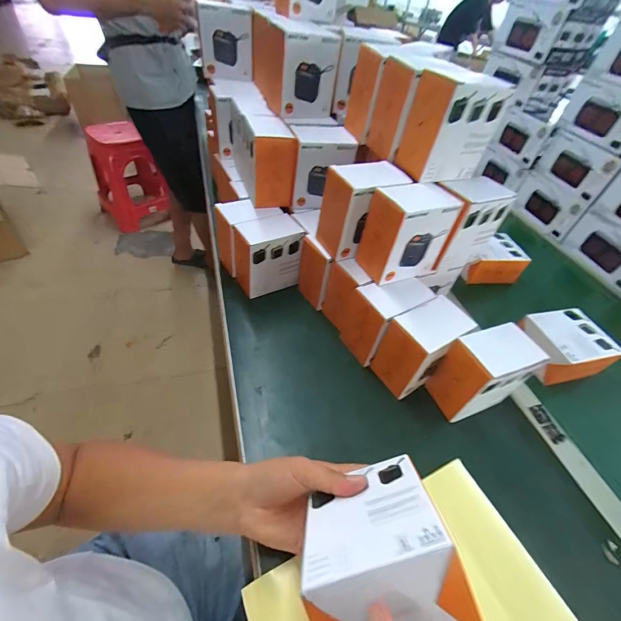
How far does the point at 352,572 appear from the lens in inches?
7.69

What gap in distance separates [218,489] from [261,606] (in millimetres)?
112

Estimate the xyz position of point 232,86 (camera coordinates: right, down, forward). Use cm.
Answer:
(-15.1, -43.0, 61.0)

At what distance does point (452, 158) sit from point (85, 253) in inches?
66.90

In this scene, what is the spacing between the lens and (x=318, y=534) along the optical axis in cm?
23.8

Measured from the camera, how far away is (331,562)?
20.9 cm

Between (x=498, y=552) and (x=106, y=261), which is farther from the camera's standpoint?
(x=106, y=261)

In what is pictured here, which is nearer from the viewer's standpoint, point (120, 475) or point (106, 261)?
point (120, 475)

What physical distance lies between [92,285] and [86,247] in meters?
0.20

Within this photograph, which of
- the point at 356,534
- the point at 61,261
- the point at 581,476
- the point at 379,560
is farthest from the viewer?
the point at 61,261

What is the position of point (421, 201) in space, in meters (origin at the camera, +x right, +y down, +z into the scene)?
(0.159, -0.158, 0.457)

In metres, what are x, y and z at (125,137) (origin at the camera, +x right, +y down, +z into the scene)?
(-0.765, -0.716, 1.312)

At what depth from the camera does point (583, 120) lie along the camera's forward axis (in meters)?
0.72

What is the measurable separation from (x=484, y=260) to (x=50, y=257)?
71.56 inches

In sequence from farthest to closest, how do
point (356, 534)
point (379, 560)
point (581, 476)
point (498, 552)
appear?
1. point (581, 476)
2. point (498, 552)
3. point (356, 534)
4. point (379, 560)

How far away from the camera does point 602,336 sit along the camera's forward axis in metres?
0.51

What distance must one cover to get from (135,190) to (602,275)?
6.326 ft

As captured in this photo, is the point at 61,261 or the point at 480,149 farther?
the point at 61,261

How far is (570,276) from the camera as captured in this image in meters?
0.76

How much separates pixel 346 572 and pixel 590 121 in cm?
98.0

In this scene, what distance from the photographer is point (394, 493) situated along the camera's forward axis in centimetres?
25.0

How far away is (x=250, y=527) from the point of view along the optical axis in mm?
284

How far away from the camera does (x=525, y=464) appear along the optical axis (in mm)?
445
